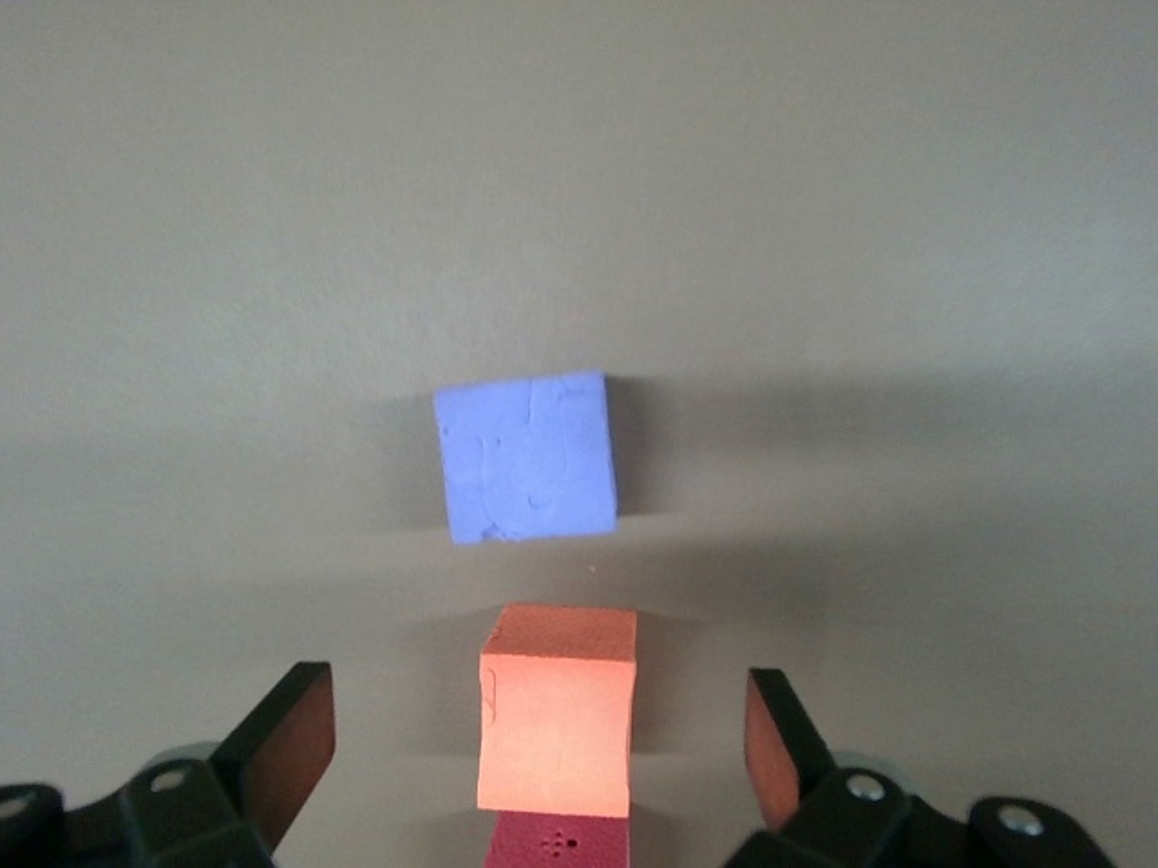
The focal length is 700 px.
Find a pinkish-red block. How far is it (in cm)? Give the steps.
Position in the image: (529, 839)
Edges: (493, 839), (628, 839)
Span in pixels = 628 - 493 = 135 px
Actual span: about 6.0 cm
Depth = focal length * actual span / span in pixels = 700 * 6.0 / 135 = 31.1 cm
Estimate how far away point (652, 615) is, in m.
0.320
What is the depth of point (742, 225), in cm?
30.0
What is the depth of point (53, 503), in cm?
33.1
